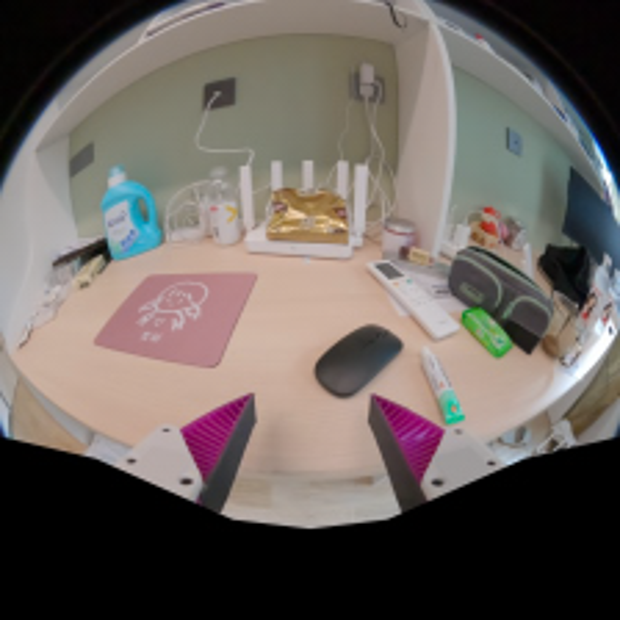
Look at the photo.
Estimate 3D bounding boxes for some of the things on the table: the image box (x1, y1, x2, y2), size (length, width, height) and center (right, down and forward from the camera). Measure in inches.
white green tube: [421, 346, 465, 423], [3.8, 1.0, 0.7], [5.4, 3.2, 8.9] in
black computer mouse: [316, 324, 401, 399], [3.8, 2.0, 0.9], [2.1, 2.1, 10.1] in

